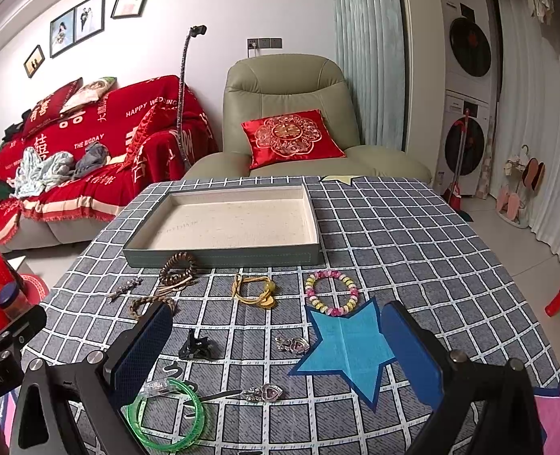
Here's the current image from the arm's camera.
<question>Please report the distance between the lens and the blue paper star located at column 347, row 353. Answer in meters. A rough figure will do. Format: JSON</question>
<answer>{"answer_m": 0.22}</answer>
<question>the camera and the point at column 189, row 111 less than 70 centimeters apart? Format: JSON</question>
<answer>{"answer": false}</answer>
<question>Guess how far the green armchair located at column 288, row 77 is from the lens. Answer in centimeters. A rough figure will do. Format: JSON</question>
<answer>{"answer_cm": 125}</answer>
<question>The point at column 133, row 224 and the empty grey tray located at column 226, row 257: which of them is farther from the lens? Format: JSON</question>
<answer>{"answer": "point at column 133, row 224"}</answer>
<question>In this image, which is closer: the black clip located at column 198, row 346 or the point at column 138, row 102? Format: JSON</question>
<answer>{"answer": "black clip located at column 198, row 346"}</answer>
